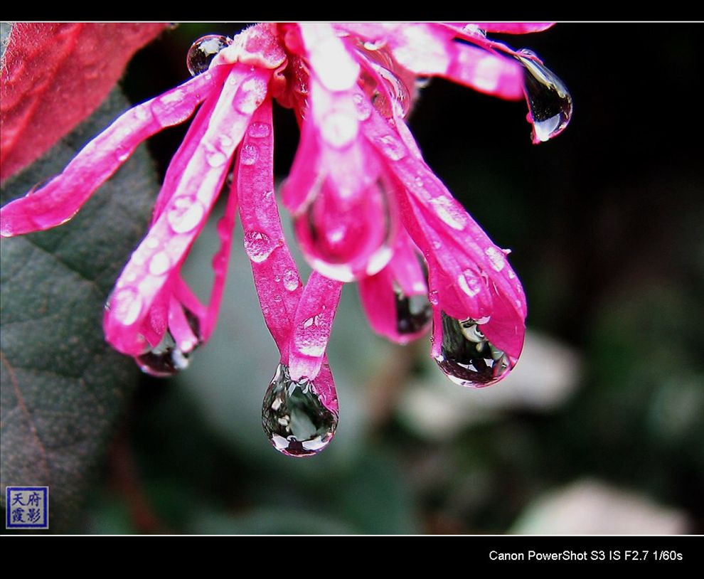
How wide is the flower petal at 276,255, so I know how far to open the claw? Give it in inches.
0.1 inches
